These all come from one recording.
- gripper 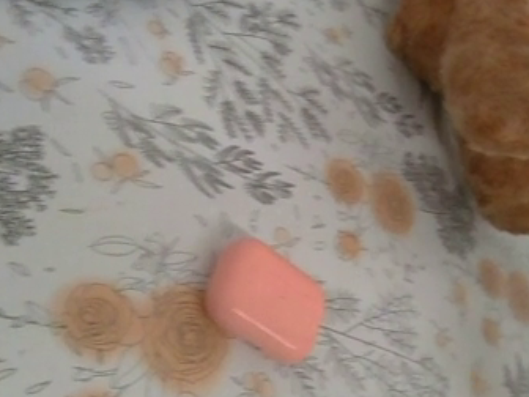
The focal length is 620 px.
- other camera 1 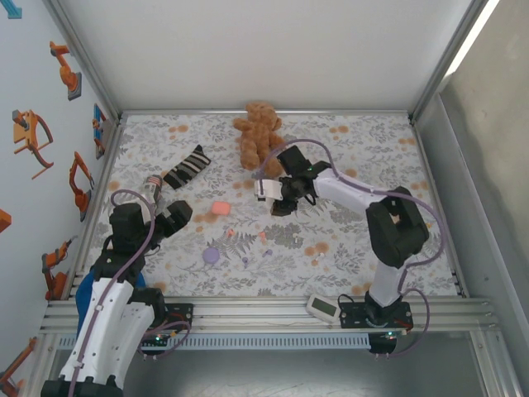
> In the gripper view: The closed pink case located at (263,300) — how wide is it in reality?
about 4.2 cm
